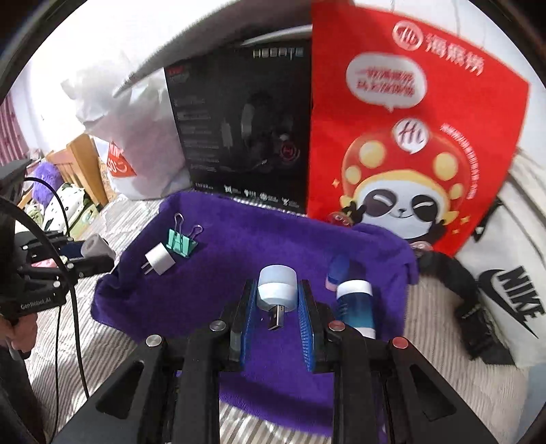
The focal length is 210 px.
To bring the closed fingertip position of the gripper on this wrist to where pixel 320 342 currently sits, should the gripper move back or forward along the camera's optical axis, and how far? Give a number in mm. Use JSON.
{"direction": "back", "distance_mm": 59}

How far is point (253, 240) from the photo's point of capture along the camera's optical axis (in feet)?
0.880

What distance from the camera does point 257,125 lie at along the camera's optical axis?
0.748 ft

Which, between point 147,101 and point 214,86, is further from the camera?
point 147,101

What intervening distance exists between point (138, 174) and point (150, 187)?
4.2 cm

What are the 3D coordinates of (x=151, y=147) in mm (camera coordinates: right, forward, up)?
(-199, 268, 133)

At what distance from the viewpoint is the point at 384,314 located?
18.3 centimetres

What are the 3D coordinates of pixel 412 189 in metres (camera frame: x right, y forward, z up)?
(0.142, 0.184, 0.045)

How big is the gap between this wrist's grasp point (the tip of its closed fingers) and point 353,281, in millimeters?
94

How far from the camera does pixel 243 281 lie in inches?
9.12

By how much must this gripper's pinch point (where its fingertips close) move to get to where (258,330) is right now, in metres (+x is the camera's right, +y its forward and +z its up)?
(-0.020, 0.064, -0.062)

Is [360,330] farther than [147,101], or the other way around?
[147,101]

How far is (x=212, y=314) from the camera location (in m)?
0.205

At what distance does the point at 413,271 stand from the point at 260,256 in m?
0.183

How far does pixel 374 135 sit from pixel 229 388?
27.5 cm

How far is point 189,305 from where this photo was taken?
0.694 feet

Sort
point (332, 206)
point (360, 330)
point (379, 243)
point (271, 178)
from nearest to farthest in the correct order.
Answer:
point (360, 330)
point (379, 243)
point (332, 206)
point (271, 178)

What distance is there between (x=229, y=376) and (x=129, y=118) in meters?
0.351

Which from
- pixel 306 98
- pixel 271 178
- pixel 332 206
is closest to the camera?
pixel 306 98

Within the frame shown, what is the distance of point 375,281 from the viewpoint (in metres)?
0.218

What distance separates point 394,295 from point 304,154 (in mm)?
186

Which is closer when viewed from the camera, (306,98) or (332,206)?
(306,98)

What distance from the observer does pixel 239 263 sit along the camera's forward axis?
0.248 metres

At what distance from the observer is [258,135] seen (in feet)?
0.780

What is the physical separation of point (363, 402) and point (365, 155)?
0.665ft

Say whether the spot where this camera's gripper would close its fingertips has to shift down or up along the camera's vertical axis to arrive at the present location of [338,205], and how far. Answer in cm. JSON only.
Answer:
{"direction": "up", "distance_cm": 6.8}

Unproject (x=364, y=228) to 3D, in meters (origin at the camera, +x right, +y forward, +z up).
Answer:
(0.103, 0.232, 0.004)
